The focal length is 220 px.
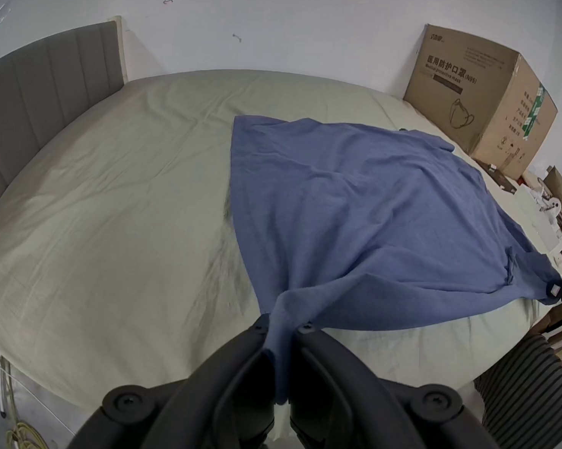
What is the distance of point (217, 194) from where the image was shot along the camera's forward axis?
275 millimetres

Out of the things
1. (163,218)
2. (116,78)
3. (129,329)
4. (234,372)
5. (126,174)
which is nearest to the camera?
(234,372)

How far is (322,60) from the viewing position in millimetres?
849

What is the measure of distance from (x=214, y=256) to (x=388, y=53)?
1.255 m

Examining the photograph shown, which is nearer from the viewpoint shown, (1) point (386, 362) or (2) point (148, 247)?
(1) point (386, 362)

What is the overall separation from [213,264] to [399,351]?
20.9cm

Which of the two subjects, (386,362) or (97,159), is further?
(97,159)

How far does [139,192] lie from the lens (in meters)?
0.263

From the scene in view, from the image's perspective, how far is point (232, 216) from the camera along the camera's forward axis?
25.2cm

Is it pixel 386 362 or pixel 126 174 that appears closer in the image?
pixel 386 362

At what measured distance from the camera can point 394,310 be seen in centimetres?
17.2

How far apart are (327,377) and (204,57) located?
46.43 inches

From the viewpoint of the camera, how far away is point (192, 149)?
34.1cm

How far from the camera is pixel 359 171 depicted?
324mm

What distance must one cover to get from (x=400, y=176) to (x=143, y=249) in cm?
39.6

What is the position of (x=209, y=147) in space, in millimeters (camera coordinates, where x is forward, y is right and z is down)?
(347, -124, -133)

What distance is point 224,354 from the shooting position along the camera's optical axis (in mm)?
68

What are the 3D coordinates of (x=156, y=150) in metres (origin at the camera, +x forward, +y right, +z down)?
(0.331, -0.221, -0.132)

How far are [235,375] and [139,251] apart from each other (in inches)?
8.16

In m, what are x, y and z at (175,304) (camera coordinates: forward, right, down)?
(0.179, -0.099, 0.075)

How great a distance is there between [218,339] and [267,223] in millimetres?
130

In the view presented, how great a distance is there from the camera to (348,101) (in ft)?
2.155

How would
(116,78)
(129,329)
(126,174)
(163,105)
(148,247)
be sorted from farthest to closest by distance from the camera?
1. (116,78)
2. (163,105)
3. (126,174)
4. (148,247)
5. (129,329)
